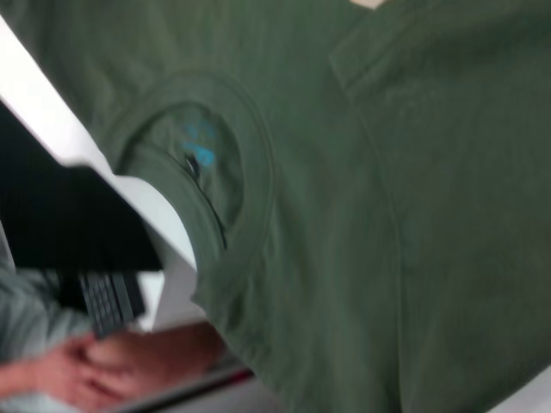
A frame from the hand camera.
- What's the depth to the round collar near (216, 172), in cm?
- 33.7 centimetres, roughly.
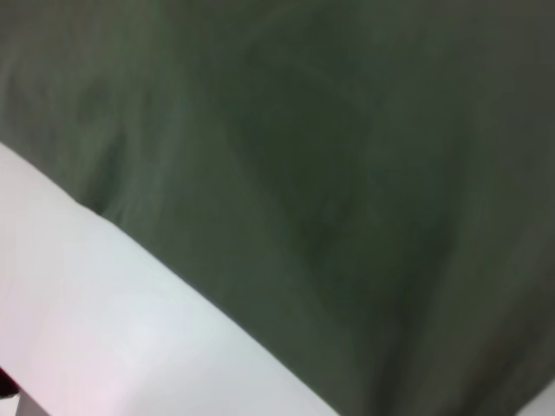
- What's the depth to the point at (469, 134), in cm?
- 22.6 centimetres, roughly.
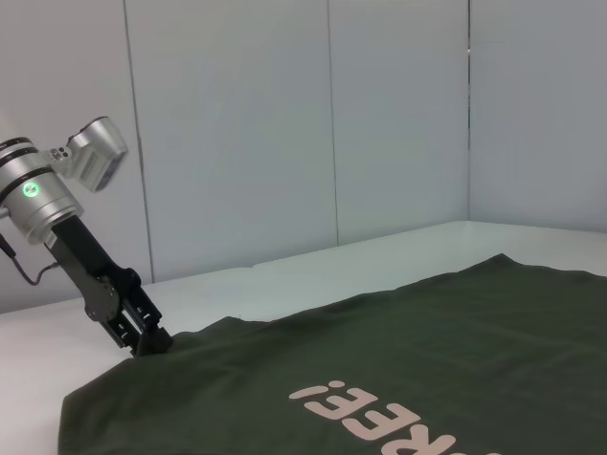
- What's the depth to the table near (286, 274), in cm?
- 92.0 centimetres, roughly.
